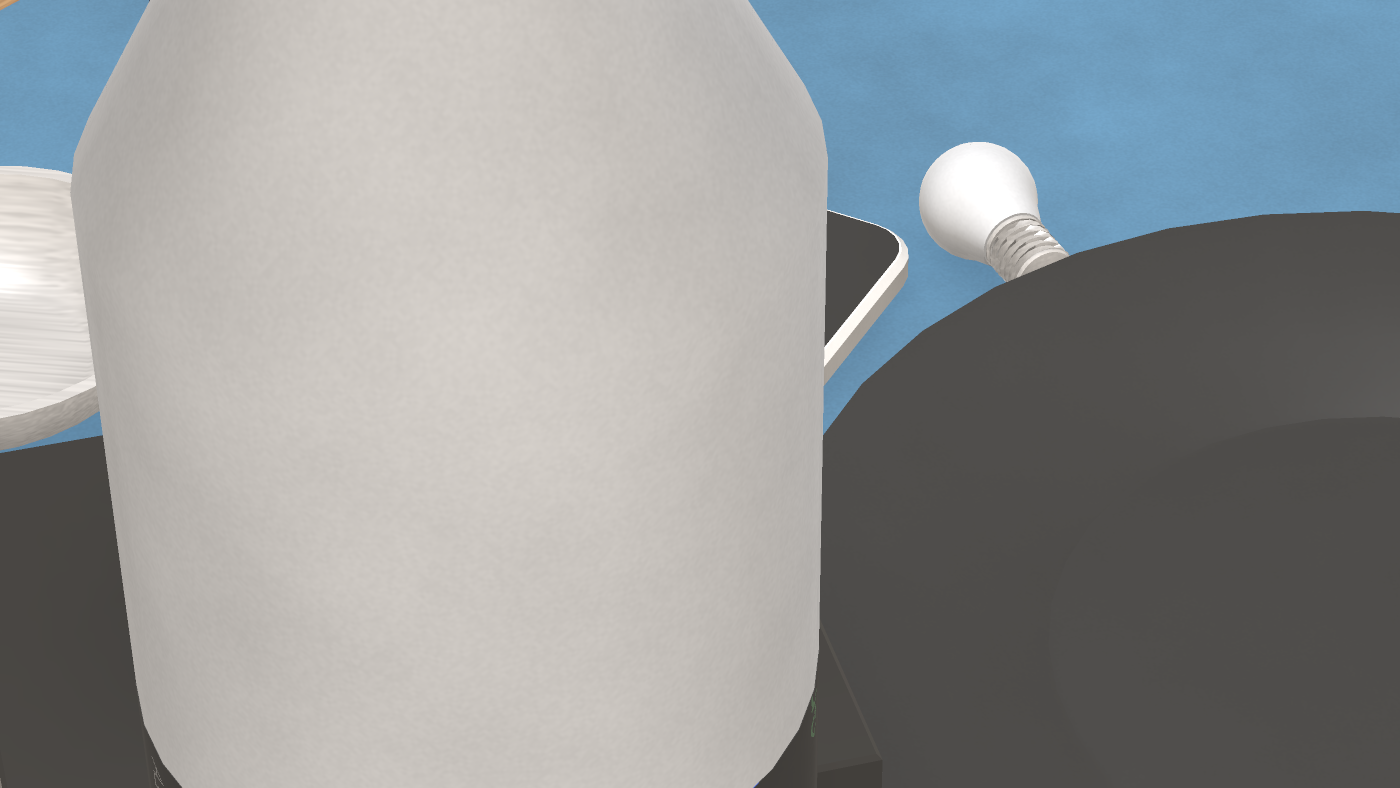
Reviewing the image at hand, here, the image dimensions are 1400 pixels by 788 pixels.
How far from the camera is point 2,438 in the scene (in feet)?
2.446

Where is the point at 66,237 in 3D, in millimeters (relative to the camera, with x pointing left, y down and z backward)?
(133, -33, -802)

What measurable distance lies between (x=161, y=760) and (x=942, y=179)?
1.172 feet

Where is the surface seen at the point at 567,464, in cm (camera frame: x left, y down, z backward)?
(1.5, 0.8, -42.1)

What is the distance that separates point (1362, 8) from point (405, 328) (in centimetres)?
52.2

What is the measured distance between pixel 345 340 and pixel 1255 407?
38.7cm

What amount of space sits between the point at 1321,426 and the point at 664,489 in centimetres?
35.9

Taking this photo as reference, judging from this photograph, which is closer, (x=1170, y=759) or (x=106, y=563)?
(x=106, y=563)

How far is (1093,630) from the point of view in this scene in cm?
71.9

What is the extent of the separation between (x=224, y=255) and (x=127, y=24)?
0.486m

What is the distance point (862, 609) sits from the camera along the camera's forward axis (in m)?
0.709

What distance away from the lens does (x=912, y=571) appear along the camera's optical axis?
72.0cm

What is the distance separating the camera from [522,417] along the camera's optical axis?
1.363 ft

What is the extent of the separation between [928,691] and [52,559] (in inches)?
6.38

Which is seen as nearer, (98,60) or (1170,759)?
(1170,759)

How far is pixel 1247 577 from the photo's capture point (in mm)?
731

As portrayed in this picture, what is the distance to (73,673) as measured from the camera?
61.8 cm

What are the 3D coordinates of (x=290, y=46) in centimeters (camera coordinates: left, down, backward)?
(4.4, -3.7, -40.8)

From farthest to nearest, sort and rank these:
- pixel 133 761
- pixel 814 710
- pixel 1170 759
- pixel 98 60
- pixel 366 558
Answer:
pixel 98 60, pixel 1170 759, pixel 133 761, pixel 814 710, pixel 366 558

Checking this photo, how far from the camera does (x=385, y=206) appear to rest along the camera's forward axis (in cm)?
40.8

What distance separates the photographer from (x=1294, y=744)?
69.5cm

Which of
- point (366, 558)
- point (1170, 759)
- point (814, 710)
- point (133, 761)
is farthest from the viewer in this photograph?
point (1170, 759)

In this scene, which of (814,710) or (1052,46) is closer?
(814,710)
